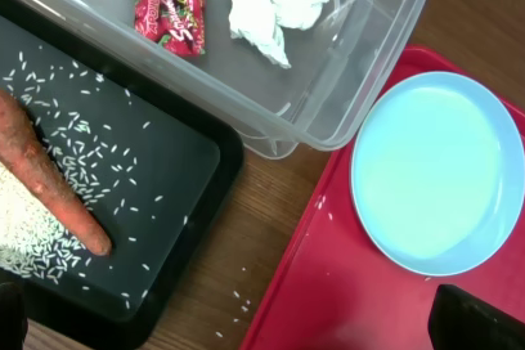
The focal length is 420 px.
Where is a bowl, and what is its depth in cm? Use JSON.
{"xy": [438, 165], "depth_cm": 39.4}
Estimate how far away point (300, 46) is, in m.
0.365
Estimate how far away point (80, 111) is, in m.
0.327
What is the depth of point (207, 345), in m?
0.349
